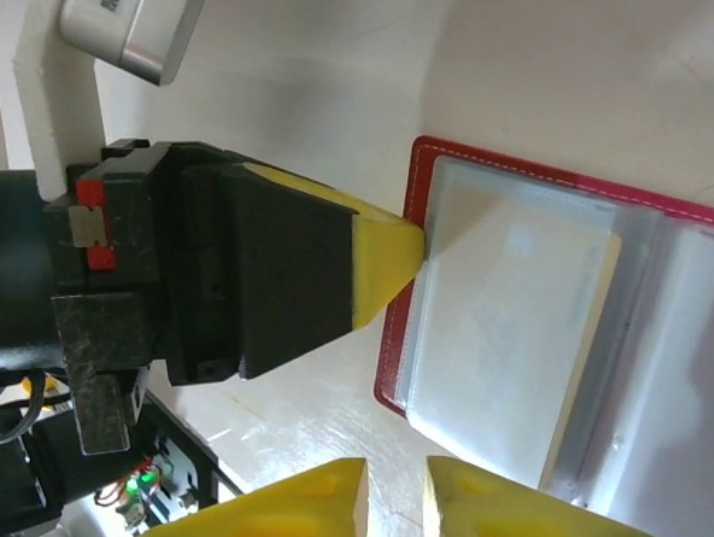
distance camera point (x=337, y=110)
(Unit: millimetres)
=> 215 millimetres or so.
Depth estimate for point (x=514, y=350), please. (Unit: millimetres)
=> The depth is 162 millimetres.
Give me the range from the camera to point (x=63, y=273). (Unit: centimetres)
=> It's roughly 12.5 centimetres from the lens.
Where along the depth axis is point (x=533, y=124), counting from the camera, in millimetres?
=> 158 millimetres or so.
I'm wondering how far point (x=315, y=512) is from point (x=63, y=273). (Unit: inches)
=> Around 3.4 inches, point to point.
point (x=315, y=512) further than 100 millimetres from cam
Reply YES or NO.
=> NO.
